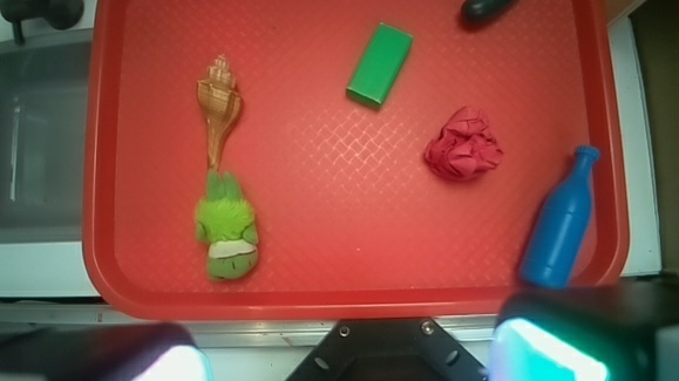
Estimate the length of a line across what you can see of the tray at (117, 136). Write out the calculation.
Real span ≈ 41.3 cm
Opposite edges: (87, 130), (617, 121)
Span in the image = √((617 - 87)² + (130 - 121)²) = 530 px
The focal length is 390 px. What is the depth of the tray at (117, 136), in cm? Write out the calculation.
Depth = focal length × real span / span in the image = 390 × 41.3 / 530 = 30.4 cm
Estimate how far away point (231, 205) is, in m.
0.272
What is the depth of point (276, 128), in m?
0.304
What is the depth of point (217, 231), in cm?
27.0
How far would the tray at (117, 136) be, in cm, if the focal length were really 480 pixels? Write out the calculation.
Depth = focal length × real span / span in the image = 480 × 41.3 / 530 = 37.4 cm
